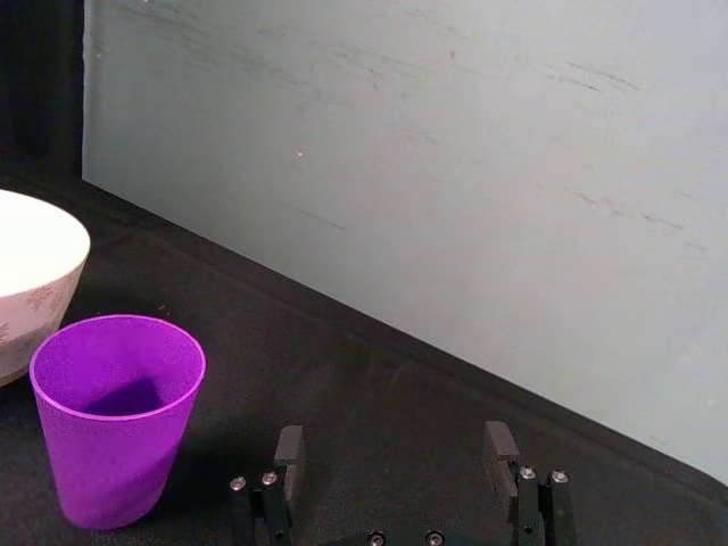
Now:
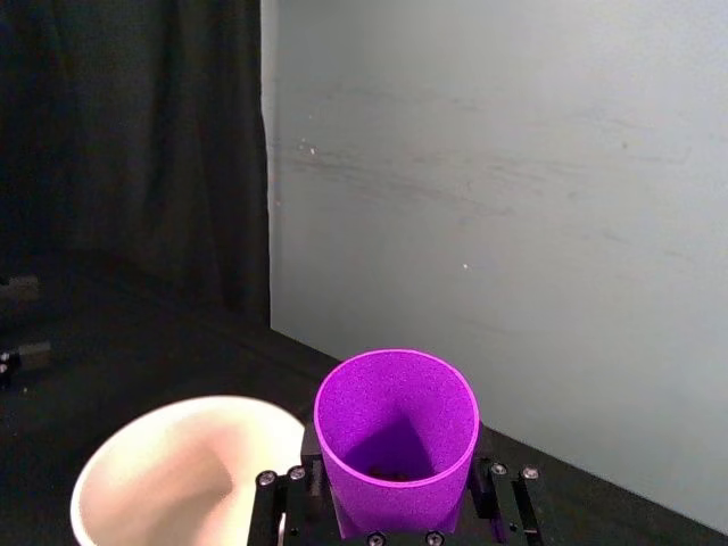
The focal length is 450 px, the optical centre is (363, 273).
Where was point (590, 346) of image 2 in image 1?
[400, 240]
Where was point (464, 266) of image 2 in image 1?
[298, 154]
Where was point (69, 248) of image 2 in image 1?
out of view
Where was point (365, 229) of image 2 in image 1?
[200, 101]
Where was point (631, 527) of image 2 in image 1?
[394, 351]
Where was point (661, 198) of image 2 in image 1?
[473, 109]
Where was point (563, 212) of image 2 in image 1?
[393, 110]
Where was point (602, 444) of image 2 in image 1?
[399, 328]
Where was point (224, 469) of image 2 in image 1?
out of view
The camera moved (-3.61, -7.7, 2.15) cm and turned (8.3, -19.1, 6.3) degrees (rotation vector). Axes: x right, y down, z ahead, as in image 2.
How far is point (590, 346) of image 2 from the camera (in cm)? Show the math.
Match in image 1: (400, 240)
Lens distortion: small
Without the rotation = (400, 240) rotated by (-8.3, 19.1, -6.3) degrees = (561, 293)
Shift in y = 293 - 346 = -53 px
Pixels from centre = 293 - 273 = 20 px
Depth = (focal length · move down - pixels from centre · move ahead) / shift = (450 · (-7.7) - 20 · 2.15) / (-53) = (-3465 - 43) / (-53) = -3508 / (-53) = 66.2 cm
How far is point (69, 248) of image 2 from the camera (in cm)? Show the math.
Match in image 1: out of view, so can't triangulate
Depth ≈ 79.4 cm
